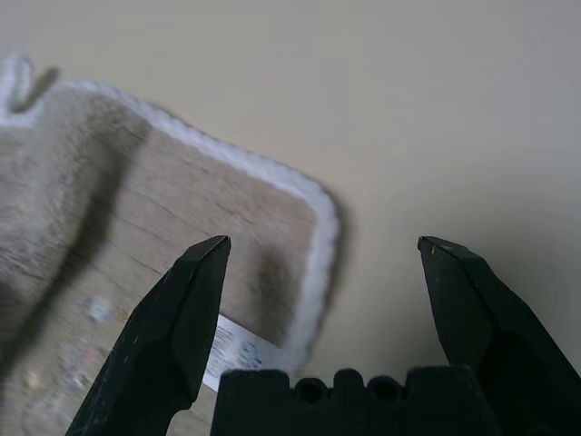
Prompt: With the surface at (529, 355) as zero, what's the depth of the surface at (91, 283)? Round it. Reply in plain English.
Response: Roughly 7 cm.

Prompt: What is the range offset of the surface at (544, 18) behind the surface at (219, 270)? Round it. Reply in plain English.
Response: Roughly 4 cm.

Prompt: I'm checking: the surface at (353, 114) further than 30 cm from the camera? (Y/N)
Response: N.

